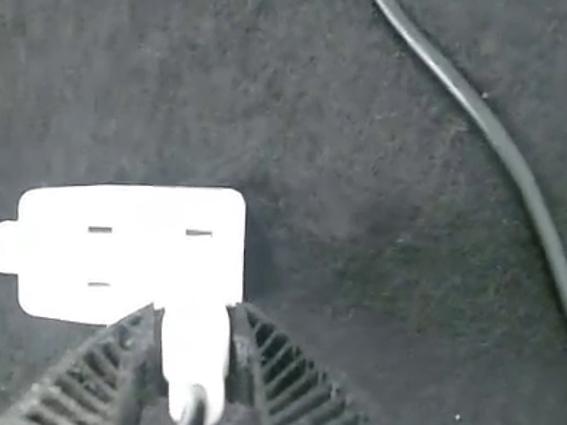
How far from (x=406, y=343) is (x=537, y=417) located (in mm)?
35

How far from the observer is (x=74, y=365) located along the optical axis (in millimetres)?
100

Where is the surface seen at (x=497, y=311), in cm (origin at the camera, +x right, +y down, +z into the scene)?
(4.9, 2.3, 15.5)

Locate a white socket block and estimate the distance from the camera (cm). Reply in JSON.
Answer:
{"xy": [127, 251], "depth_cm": 13.4}

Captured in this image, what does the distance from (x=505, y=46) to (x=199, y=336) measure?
9.3 cm

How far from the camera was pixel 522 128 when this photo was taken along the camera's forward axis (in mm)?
151

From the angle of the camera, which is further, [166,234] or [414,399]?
[414,399]

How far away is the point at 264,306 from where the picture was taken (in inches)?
6.17

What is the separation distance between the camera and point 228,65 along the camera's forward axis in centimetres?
15.2

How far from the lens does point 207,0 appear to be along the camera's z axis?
0.495 ft

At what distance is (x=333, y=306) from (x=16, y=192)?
8.2cm

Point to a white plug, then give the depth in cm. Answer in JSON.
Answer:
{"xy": [196, 352], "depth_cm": 11.4}

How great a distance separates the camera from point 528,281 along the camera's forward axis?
154mm

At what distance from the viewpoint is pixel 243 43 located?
0.15m

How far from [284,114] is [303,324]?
0.05m

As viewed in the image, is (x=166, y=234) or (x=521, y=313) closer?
(x=166, y=234)

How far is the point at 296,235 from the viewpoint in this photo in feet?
0.51

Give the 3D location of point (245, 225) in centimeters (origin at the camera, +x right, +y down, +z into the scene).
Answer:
(-0.9, 0.3, 15.5)
